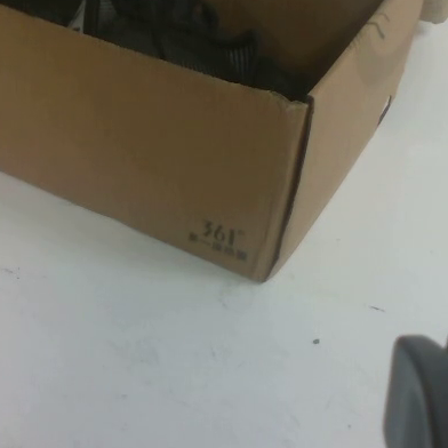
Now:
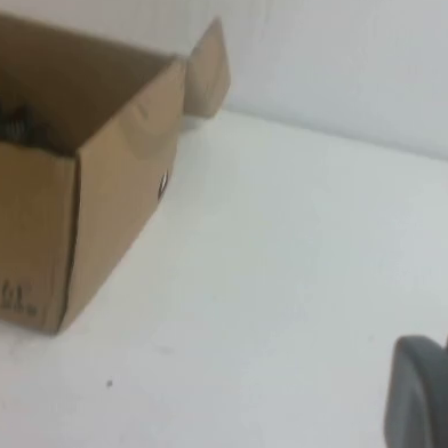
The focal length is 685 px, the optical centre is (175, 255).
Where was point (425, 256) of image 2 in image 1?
out of view
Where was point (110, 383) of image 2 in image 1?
[317, 341]
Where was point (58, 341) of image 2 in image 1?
[266, 288]
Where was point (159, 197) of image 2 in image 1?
[379, 123]
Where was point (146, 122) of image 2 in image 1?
[381, 46]
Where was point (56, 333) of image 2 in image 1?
[264, 280]
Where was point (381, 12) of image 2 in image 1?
out of view
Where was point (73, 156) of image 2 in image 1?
[306, 100]
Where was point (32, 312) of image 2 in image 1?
[242, 257]
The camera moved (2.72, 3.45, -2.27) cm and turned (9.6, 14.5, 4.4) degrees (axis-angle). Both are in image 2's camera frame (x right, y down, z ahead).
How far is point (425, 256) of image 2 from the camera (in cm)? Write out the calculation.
Match in image 1: out of view, so can't triangulate
Estimated depth ≈ 62.1 cm
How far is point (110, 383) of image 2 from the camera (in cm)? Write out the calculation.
Match in image 1: (317, 341)
Lens distortion: small
Without the rotation = (317, 341) rotated by (-9.6, -14.5, -4.4) degrees = (154, 454)
Disparity in y = 454 − 383 = 71 px
Pixels from centre = 454 − 255 = 199 px
Depth = (focal length × move down − pixels from centre × move ahead) ÷ disparity = (685 × 3.45 − 199 × (-2.27)) ÷ 71 = (2363.25 − (-451.73)) ÷ 71 = 2814.98 ÷ 71 = 39.6 cm
